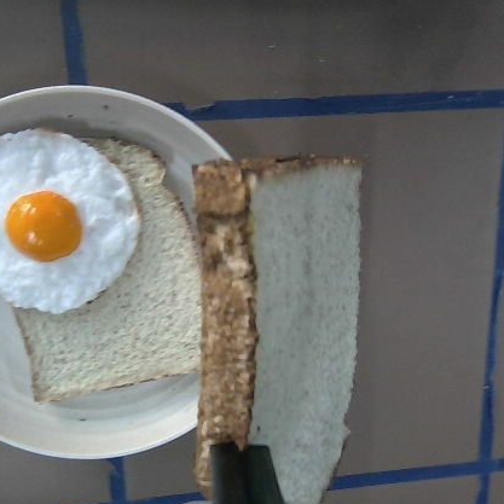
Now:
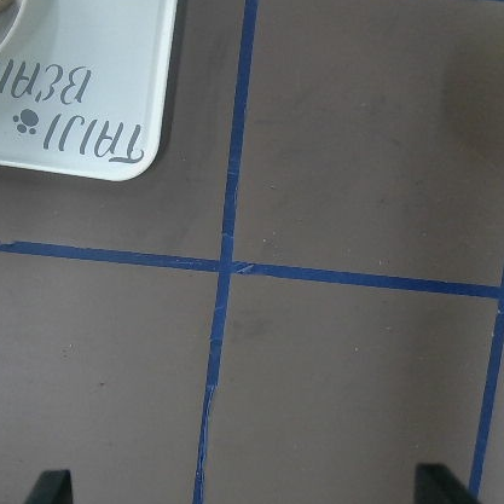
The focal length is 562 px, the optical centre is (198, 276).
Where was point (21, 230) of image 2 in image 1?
[223, 83]
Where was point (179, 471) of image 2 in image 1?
[463, 390]
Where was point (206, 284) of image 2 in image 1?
[490, 129]
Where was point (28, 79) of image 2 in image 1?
out of view
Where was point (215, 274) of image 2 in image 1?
[503, 111]
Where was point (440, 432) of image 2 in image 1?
out of view
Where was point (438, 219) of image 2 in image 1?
out of view
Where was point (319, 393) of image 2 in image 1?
out of view
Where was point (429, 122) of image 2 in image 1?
out of view
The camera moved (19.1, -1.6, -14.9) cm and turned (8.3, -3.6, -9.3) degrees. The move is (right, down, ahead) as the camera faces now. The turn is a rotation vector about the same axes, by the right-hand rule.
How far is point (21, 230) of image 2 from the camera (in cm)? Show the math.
In image 1: (223, 83)
Lens distortion: small
Corrected for the turn = (223, 83) rotated by (-8.3, 3.6, 9.3) degrees = (280, 178)
Parallax in x = 280 - 21 = 259 px
Pixels from centre = 280 - 198 = 82 px
Depth = (focal length × move right - pixels from centre × move ahead) / parallax = (562 × 19.1 - 82 × (-14.9)) / 259 = (10734.2 - (-1221.8)) / 259 = 11956 / 259 = 46.2 cm
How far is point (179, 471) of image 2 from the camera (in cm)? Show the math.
In image 1: (463, 390)
Lens distortion: small
Corrected for the turn = (463, 390) rotated by (-8.3, 3.6, 9.3) degrees = (491, 532)
Parallax in x = 491 - 179 = 312 px
Pixels from centre = 491 - 198 = 293 px
Depth = (focal length × move right - pixels from centre × move ahead) / parallax = (562 × 19.1 - 293 × (-14.9)) / 312 = (10734.2 - (-4365.7)) / 312 = 15099.9 / 312 = 48.4 cm
